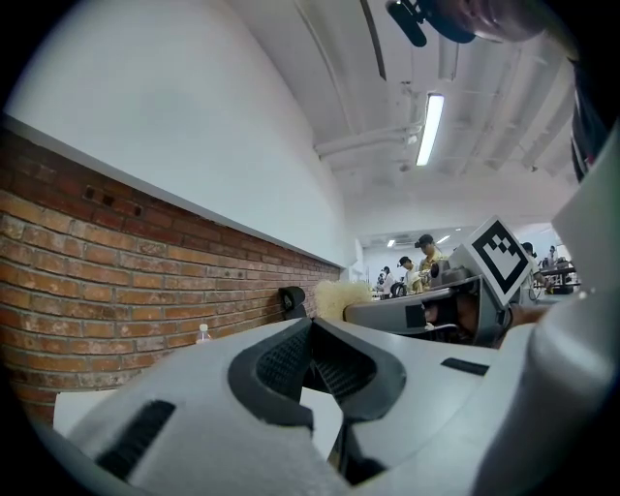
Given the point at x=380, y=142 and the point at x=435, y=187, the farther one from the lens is the point at x=435, y=187.
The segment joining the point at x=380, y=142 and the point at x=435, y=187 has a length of 6.5 feet.
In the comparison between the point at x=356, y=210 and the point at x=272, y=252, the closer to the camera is the point at x=272, y=252.
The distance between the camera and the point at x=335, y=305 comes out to 0.5 feet.
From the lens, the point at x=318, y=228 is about 5.0 feet away.
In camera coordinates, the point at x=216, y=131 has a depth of 1.6 feet.
